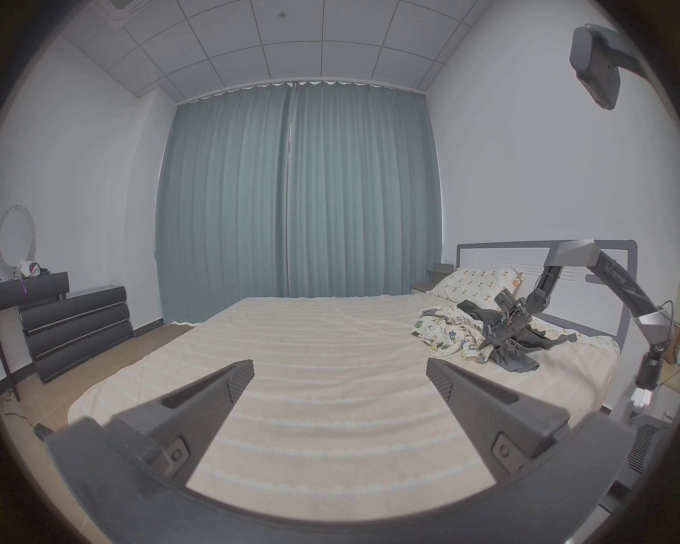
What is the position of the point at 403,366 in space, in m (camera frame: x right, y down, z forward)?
(0.207, 0.301, 0.529)

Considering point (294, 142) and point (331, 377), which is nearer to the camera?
point (331, 377)

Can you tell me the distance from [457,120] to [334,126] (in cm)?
128.9

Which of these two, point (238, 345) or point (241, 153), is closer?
point (238, 345)

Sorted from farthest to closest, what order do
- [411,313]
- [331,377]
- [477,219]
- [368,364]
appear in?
1. [477,219]
2. [411,313]
3. [368,364]
4. [331,377]

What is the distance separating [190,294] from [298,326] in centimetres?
165.9

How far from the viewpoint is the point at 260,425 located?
0.300 metres

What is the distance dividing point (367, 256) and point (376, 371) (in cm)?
137.8

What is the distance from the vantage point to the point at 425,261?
193.5 cm

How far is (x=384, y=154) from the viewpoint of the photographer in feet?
5.658

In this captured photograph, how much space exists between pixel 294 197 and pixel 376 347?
1.555 meters

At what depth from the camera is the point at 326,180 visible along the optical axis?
170.2cm

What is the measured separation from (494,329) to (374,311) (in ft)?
2.221

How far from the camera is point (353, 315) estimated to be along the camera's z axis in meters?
1.059

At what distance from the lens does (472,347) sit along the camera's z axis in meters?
0.540

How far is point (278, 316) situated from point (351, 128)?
199.0 cm

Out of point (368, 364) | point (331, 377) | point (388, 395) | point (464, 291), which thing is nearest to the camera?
point (388, 395)

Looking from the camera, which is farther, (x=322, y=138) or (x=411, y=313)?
(x=322, y=138)

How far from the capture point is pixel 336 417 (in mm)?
342

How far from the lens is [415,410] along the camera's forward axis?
0.345m

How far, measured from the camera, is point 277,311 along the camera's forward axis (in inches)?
44.91

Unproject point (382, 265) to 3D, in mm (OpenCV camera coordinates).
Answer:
(437, -68, 1812)

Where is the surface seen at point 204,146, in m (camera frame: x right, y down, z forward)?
(-1.533, -1.434, 1.539)
